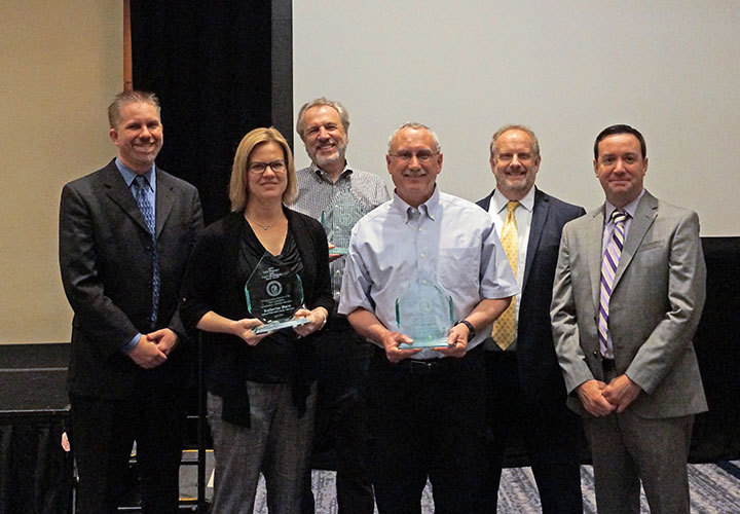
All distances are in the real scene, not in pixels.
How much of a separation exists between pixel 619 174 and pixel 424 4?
1720mm

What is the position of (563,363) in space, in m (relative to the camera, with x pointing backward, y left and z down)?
(-2.48, -0.63, 0.35)

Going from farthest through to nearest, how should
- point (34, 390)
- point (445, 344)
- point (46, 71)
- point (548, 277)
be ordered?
point (46, 71), point (34, 390), point (548, 277), point (445, 344)

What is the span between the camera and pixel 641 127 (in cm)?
389

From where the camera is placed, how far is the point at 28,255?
499 cm

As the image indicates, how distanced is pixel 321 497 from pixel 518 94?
2.21 m

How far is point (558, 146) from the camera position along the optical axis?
3855 millimetres

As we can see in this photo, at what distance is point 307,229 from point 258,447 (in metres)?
0.69

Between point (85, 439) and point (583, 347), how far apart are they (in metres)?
1.64

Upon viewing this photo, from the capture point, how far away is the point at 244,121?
4.22 meters

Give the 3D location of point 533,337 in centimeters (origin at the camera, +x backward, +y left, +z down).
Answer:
(-267, -57, 28)

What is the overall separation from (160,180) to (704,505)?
275 centimetres

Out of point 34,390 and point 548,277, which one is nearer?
point 548,277

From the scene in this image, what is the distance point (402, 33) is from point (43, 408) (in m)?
2.36

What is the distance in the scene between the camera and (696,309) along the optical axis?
2350mm

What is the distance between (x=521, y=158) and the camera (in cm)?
278

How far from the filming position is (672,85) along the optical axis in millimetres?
3881

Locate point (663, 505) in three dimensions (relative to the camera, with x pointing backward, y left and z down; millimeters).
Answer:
(-2383, -915, 774)

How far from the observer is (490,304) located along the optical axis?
7.75ft

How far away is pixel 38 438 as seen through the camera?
278 cm

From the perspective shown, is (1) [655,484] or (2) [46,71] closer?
(1) [655,484]

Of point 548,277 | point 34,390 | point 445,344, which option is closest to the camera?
point 445,344

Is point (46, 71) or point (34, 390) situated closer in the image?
point (34, 390)
